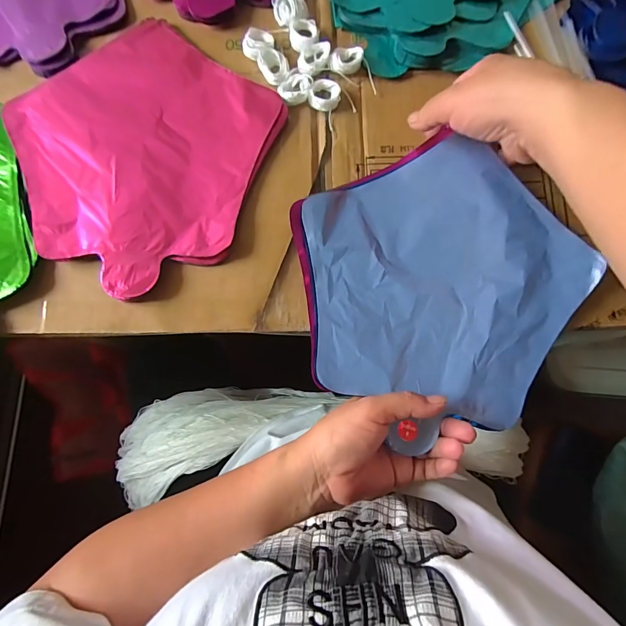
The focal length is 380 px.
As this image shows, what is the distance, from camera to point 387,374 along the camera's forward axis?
30.7 centimetres

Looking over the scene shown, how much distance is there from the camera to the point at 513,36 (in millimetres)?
382

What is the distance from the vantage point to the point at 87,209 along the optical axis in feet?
1.09

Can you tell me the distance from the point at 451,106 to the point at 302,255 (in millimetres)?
153

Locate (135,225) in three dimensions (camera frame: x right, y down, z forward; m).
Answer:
(-0.151, -0.074, 0.327)

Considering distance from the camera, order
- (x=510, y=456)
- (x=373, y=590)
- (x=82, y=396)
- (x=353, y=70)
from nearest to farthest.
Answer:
(x=373, y=590) < (x=353, y=70) < (x=510, y=456) < (x=82, y=396)

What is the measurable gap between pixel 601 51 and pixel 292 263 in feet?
1.17

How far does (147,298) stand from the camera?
12.67 inches

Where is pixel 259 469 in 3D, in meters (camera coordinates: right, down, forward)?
(-0.040, 0.117, 0.280)

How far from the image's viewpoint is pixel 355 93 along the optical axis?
1.221ft

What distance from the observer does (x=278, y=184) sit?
34.9 centimetres

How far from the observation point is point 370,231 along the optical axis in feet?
1.11

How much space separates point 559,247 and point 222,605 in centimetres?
34.7

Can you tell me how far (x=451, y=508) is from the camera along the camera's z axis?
28.7 cm

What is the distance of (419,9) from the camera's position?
0.38 m

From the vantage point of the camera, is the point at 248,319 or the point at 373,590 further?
the point at 248,319

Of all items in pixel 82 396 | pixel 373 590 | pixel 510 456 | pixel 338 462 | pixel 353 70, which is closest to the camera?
pixel 373 590

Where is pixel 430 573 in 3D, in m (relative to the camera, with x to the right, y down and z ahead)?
(0.055, 0.123, 0.176)

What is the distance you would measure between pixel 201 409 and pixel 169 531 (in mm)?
218

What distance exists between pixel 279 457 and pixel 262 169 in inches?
9.72

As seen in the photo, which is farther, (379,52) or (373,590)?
(379,52)

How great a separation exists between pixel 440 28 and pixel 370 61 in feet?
0.23

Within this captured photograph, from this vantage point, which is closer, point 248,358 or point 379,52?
point 379,52
